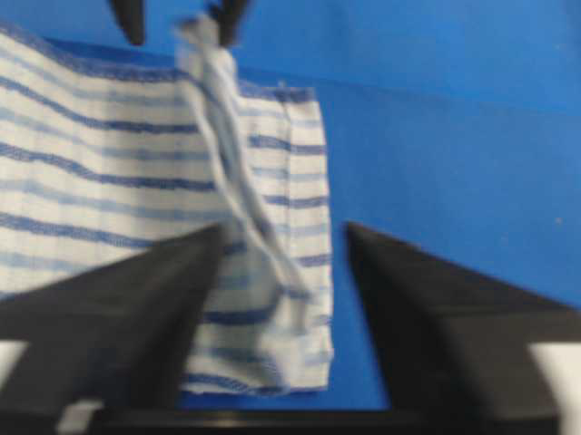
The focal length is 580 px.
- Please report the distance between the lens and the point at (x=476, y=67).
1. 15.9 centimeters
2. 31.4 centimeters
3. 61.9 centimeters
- 2. 31.4 centimeters
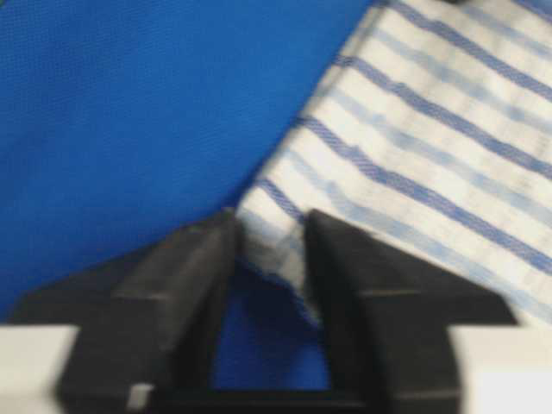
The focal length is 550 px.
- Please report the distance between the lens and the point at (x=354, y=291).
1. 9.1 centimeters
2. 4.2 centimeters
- 1. 9.1 centimeters
